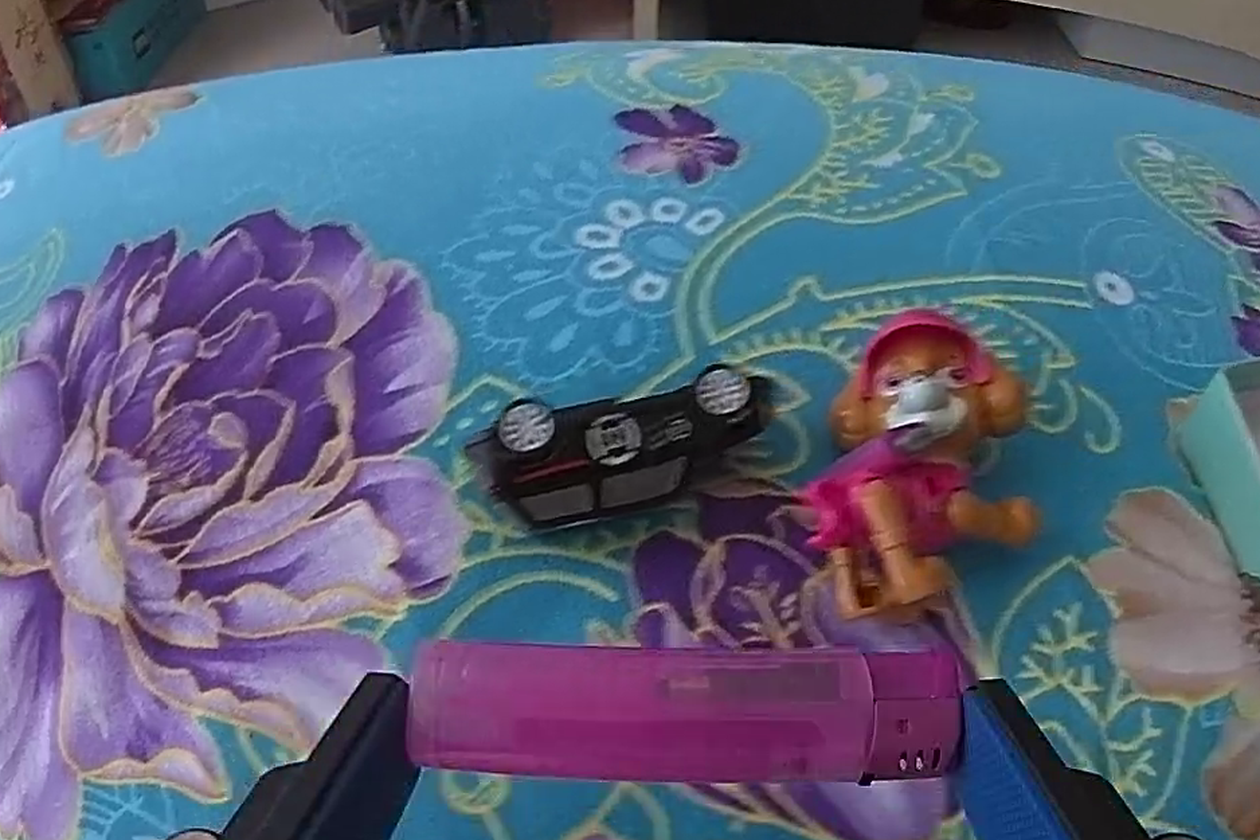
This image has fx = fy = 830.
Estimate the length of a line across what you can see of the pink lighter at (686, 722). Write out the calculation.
Physical size: about 1.9 cm
Edge pixels: (686, 784), (687, 648)
Apparent size = sqrt((687 - 686)^2 + (784 - 648)^2) = 136 px
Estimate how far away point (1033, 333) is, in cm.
23.4
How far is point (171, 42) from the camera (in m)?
1.193
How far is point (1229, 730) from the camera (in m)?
0.166
